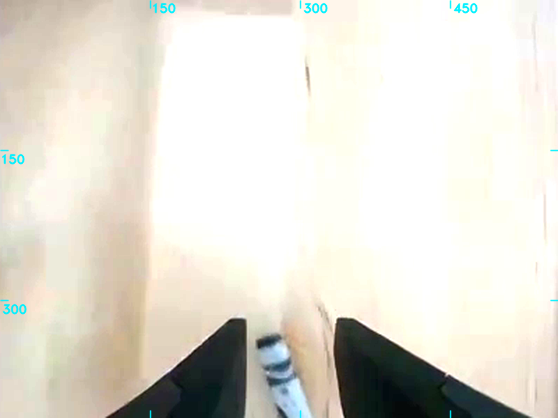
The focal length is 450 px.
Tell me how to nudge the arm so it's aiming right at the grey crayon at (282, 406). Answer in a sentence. Move 0.2 cm left and 3.2 cm down.
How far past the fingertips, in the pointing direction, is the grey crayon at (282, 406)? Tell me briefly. About 1.1 cm.
